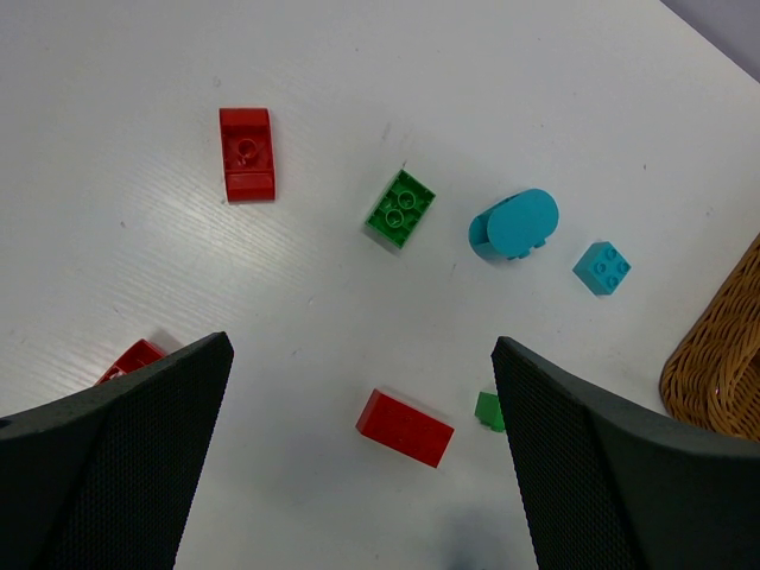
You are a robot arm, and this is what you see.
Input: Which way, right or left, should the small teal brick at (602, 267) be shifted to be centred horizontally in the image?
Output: left
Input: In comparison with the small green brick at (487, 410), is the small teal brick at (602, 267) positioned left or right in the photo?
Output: right
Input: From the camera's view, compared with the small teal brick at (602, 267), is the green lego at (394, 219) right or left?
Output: left
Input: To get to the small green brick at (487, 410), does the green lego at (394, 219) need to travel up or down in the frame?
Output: down
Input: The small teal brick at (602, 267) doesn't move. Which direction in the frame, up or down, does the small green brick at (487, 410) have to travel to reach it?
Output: up
